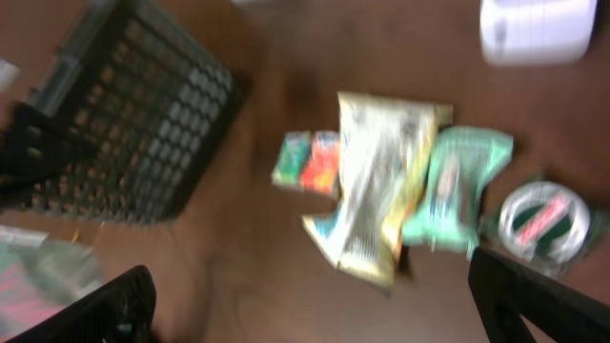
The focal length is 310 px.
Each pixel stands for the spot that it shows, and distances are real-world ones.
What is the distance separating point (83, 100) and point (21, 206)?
166mm

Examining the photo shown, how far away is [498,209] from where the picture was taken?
0.286 m

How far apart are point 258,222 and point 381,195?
0.724 feet

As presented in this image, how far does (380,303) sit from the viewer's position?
12.58 inches

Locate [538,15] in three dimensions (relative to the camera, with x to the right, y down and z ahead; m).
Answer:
(0.210, -0.137, 0.272)

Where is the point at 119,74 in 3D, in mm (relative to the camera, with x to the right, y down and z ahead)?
(-266, -139, 448)

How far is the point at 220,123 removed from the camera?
1.982 feet

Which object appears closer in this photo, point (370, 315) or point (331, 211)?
point (370, 315)

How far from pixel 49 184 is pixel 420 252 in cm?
50.2

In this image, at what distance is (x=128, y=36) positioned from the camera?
0.436m

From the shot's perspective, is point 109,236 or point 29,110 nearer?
point 29,110

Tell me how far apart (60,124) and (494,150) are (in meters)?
0.520

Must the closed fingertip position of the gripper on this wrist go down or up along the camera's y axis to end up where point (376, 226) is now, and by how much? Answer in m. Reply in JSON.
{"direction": "down", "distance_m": 0.024}

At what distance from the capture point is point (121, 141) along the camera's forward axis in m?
0.487

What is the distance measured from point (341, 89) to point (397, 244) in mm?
255

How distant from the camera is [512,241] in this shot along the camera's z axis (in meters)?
0.250

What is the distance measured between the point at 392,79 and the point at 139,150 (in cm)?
41.3

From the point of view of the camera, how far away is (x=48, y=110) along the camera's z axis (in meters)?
0.395

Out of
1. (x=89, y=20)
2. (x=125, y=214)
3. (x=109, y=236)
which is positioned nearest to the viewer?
(x=89, y=20)

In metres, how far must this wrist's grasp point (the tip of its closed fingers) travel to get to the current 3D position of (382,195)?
0.242

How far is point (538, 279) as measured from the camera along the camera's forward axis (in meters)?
0.070

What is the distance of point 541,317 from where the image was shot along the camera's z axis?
0.066 metres

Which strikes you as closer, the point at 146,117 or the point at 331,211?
the point at 331,211

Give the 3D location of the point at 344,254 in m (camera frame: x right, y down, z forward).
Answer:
(0.042, 0.085, 0.309)

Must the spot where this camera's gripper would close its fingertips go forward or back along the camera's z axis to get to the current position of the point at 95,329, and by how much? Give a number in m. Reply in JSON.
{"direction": "back", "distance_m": 0.024}

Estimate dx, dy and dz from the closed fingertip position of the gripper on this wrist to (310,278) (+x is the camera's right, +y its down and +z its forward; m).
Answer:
(0.010, 0.100, 0.287)

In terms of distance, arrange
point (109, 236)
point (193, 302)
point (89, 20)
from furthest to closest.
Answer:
point (109, 236) > point (193, 302) > point (89, 20)
